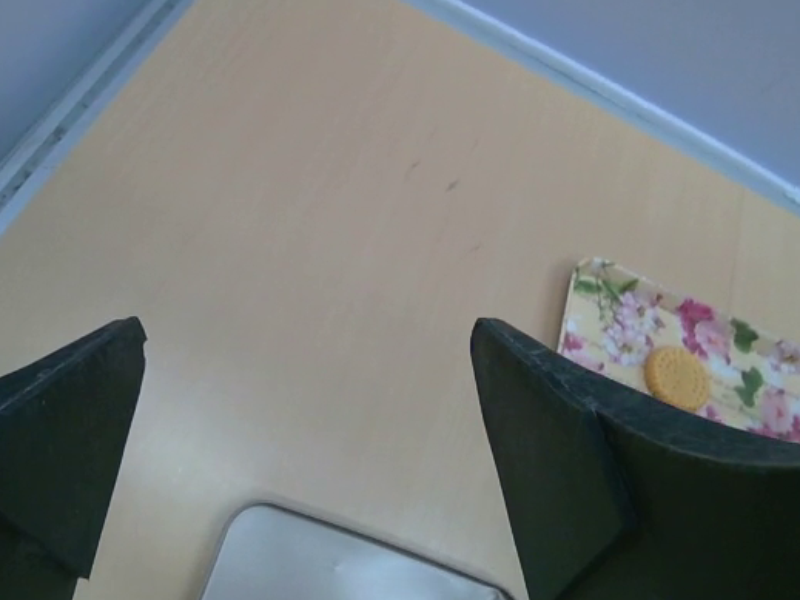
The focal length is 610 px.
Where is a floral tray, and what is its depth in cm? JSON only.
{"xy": [620, 316], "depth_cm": 45.6}
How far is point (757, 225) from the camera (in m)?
0.533
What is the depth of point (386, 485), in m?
0.369
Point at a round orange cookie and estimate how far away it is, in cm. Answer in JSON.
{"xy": [677, 378], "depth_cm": 43.0}
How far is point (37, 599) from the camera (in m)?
0.097
